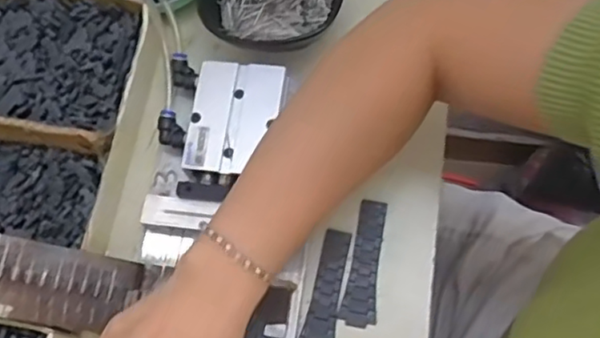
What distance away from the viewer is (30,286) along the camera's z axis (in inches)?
15.21

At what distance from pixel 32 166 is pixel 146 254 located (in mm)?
101

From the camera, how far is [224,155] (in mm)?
433

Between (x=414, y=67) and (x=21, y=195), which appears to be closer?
(x=414, y=67)

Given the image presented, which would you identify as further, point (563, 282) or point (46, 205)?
point (46, 205)

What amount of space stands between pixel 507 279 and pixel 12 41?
1.491 ft

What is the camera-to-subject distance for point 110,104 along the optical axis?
452 mm

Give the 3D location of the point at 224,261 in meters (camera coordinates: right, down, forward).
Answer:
(-0.041, 0.051, 0.346)

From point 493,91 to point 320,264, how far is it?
0.534 ft

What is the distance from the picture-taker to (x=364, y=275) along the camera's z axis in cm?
42.5

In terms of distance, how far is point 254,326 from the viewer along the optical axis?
1.308 feet

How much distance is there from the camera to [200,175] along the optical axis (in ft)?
1.414

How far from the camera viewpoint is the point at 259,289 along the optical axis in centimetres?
35.3

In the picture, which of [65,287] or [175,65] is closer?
[65,287]

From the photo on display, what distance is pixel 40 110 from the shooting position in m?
0.454

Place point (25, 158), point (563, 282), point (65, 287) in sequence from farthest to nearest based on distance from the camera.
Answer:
1. point (25, 158)
2. point (65, 287)
3. point (563, 282)

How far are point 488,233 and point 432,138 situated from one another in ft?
0.542

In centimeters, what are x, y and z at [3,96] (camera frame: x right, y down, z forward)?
(-21.8, -5.3, 46.3)

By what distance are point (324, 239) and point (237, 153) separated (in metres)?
0.084

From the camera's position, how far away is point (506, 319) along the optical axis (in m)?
0.536

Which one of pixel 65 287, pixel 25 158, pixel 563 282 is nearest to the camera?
pixel 563 282

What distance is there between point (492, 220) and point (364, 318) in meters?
0.244

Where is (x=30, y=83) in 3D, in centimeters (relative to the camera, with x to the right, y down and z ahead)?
(-20.0, -6.3, 46.7)
